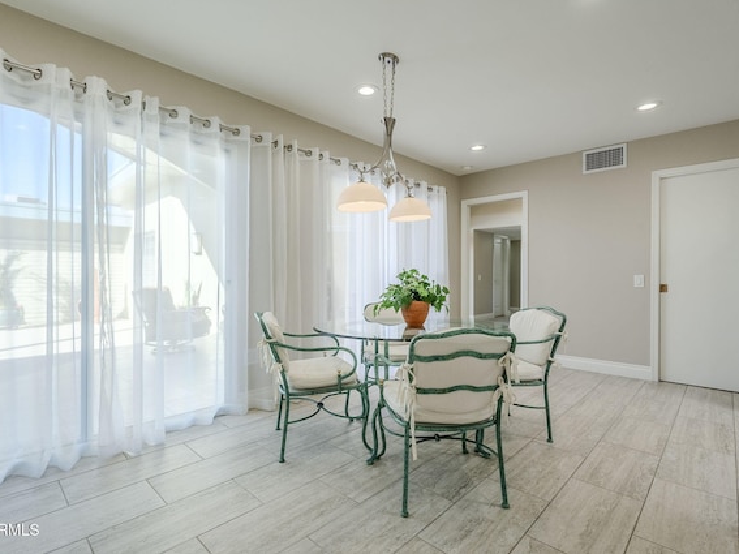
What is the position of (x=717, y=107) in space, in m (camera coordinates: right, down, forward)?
(3.08, -1.50, 3.37)

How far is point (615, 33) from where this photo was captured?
2.33 m

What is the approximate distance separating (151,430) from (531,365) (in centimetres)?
264

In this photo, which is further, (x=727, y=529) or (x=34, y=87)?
(x=34, y=87)

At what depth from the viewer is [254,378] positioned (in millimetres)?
3169

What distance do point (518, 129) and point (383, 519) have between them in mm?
3709

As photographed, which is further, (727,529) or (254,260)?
(254,260)

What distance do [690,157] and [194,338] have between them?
5025 millimetres

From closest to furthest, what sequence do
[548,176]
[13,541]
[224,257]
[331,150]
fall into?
[13,541] → [224,257] → [331,150] → [548,176]

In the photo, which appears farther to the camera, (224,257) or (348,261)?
(348,261)

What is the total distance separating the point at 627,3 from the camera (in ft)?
6.81

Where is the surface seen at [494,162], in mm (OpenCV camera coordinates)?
(1662, -1530, 5015)

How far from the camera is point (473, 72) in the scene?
277cm

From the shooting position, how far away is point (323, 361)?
9.03 ft

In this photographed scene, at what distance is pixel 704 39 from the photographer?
2.39 meters

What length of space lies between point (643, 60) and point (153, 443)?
425 cm

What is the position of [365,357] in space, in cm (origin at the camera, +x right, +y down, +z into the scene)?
(-4, 69, 321)

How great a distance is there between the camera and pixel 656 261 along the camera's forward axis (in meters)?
4.08

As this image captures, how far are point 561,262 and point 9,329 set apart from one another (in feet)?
17.0

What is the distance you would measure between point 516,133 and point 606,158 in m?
1.23

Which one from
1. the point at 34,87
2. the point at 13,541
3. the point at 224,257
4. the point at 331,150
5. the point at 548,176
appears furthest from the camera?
the point at 548,176

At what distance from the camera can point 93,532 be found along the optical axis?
1.65 m

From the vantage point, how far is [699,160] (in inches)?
152
